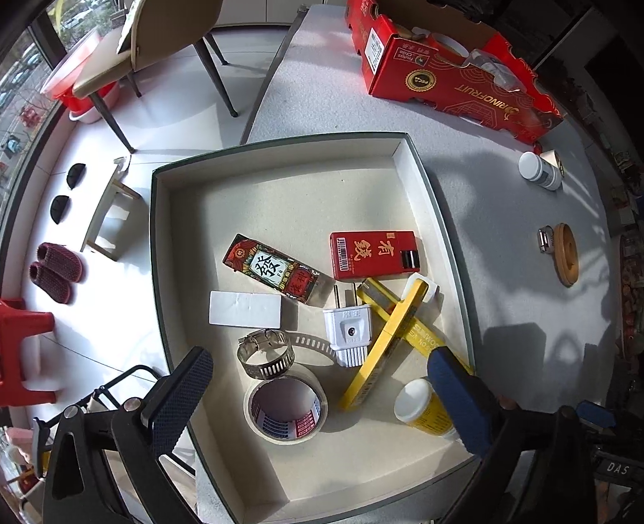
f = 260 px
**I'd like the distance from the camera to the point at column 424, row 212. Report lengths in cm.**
I'd say 19.7 cm.

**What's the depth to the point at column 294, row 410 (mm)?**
Somewhere near 166 mm.

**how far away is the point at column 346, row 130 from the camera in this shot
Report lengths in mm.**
I'd estimate 230 mm.

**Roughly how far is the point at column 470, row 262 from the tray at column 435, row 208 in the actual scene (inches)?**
My estimate is 3.1 in.

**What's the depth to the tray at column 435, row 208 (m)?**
The camera is 0.183 m from the tray at column 435, row 208.

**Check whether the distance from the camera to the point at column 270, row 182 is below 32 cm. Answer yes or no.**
Yes.

